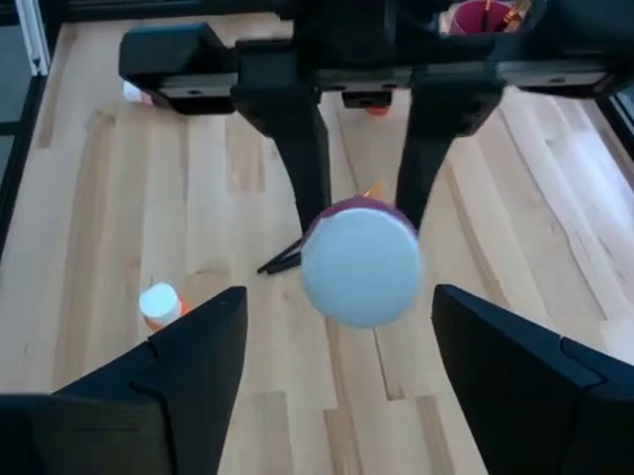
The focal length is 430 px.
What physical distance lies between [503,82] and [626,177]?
1.599 ft

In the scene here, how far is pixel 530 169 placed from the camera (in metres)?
0.52

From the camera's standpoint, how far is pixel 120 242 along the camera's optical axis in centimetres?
44.3

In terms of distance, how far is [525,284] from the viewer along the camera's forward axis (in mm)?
440

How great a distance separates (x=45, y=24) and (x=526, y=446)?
0.72m

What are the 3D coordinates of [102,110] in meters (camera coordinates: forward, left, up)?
(0.534, 0.271, 0.161)

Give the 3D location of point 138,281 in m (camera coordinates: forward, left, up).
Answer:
(0.423, 0.178, -0.044)

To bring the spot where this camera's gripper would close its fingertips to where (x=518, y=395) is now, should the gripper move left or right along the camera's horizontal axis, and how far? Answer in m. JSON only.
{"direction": "right", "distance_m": 0.026}

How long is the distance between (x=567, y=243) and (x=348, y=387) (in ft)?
0.94

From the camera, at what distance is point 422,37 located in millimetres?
153

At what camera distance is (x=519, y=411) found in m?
0.07

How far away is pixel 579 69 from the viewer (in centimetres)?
15.2

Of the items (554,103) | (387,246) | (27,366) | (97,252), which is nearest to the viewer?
(387,246)

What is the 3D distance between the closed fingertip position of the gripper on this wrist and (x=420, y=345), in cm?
31.9

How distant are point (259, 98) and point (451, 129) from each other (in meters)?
0.07

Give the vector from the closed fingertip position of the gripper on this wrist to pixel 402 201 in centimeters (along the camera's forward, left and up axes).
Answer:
(4.7, -2.2, 3.1)

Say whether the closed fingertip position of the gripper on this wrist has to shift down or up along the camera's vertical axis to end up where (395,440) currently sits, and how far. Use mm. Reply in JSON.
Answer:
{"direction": "down", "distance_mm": 153}

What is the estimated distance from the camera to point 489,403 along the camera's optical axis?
0.275 ft

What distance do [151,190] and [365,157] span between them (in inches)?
9.81

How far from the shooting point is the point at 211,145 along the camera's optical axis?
20.17 inches

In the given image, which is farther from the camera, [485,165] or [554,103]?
[554,103]

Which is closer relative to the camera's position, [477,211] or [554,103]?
[477,211]

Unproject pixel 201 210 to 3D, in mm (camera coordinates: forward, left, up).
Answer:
(467, 126, 30)

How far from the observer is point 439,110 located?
0.14 m

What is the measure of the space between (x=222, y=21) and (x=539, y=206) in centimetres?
50.5

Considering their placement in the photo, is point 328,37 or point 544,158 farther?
point 544,158

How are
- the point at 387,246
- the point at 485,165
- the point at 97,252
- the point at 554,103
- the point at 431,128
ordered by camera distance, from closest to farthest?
the point at 387,246
the point at 431,128
the point at 97,252
the point at 485,165
the point at 554,103
